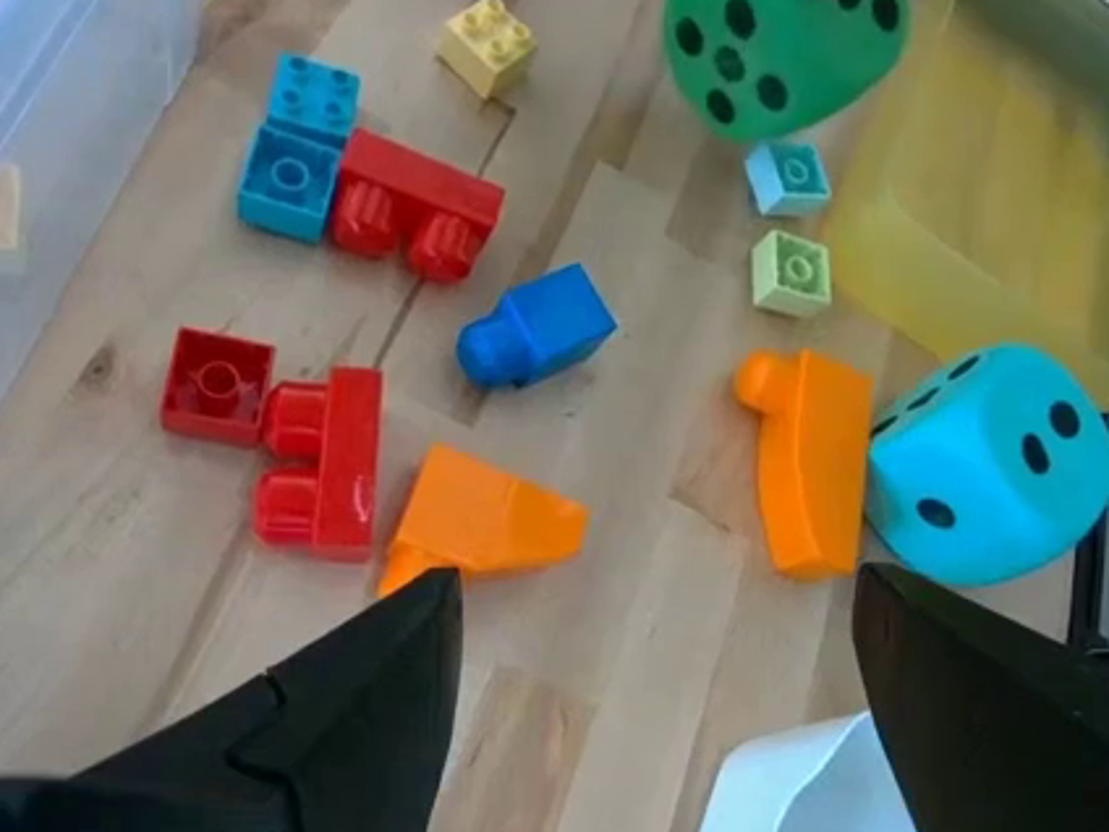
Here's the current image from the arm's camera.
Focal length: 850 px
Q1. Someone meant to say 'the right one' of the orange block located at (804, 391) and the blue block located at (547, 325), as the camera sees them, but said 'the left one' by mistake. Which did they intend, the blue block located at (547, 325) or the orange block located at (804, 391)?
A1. the orange block

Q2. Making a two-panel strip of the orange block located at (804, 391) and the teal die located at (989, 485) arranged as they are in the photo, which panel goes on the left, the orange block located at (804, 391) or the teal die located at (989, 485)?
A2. the orange block

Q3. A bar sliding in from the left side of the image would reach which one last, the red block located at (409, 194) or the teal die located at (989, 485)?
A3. the teal die

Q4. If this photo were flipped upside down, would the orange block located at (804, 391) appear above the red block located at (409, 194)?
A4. yes

